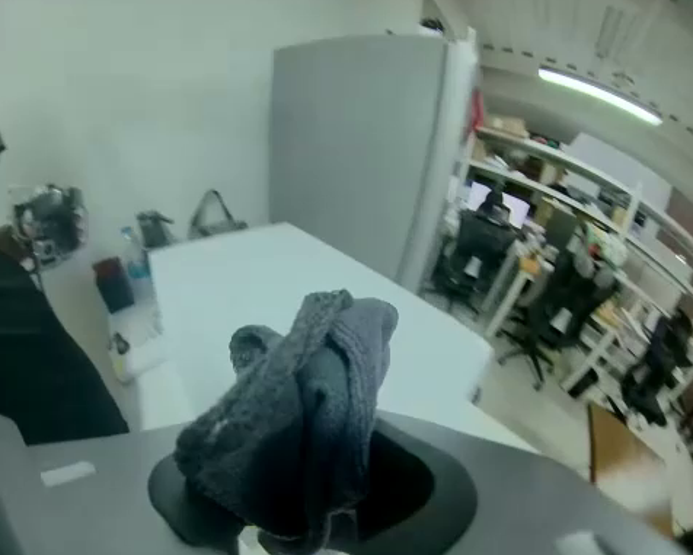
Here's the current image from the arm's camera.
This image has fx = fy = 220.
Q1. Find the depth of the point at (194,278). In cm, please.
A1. About 25.8 cm from the camera.

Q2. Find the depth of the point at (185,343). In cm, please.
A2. About 16.8 cm.

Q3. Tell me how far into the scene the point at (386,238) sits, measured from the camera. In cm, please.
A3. Somewhere near 61.3 cm.

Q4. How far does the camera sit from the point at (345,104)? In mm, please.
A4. That's 523 mm.

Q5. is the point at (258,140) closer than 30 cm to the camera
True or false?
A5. false

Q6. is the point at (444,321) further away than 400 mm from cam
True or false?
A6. false

